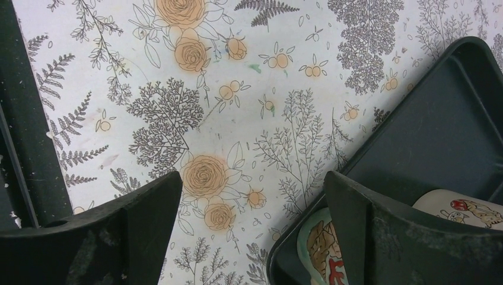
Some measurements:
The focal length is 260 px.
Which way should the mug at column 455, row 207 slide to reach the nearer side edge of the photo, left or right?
right

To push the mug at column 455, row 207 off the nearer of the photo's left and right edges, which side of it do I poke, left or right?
left

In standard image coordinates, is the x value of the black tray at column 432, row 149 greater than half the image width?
yes

